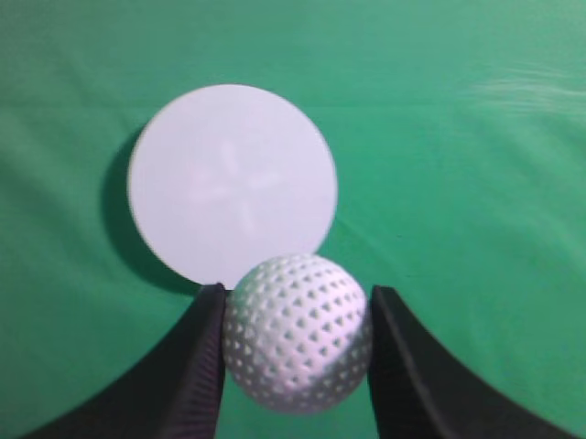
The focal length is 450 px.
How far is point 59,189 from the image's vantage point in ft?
0.870

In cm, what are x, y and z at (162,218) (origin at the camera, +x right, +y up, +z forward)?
(-7.4, -0.8, 25.5)

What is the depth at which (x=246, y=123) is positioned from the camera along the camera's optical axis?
0.263m

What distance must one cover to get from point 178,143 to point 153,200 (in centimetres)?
3.5

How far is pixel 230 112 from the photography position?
26.1 centimetres

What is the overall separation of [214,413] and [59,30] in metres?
0.259

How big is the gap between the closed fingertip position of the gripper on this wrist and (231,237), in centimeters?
14.7

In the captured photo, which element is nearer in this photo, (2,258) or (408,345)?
(408,345)

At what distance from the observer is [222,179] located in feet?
0.857

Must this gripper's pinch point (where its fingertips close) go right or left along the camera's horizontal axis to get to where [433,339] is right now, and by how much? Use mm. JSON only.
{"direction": "right", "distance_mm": 26}

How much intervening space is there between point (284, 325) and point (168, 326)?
0.186 m

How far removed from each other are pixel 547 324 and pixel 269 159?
0.194m

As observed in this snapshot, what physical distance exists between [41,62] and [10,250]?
0.111 m

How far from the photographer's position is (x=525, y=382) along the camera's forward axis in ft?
0.890

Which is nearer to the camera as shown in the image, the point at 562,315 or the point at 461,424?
the point at 461,424

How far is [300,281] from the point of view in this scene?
105 millimetres

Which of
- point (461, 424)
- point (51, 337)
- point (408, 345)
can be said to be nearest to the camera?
point (461, 424)

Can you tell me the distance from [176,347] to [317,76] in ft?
0.724

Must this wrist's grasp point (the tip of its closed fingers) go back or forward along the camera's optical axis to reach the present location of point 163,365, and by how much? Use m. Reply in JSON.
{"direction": "back", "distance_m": 0.040}

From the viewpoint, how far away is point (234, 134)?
262mm

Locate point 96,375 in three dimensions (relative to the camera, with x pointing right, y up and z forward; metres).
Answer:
(-0.113, -0.099, 0.262)

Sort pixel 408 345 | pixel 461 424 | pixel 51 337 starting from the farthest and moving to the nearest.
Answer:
pixel 51 337 → pixel 408 345 → pixel 461 424

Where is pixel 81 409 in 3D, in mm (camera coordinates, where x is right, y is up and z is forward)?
(-31, -30, 66)

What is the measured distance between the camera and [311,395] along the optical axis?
0.322ft

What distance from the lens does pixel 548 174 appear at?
10.96 inches

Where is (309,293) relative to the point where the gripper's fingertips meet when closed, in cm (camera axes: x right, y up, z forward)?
(0.2, 1.1, -1.8)

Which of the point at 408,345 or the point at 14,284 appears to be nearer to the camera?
the point at 408,345
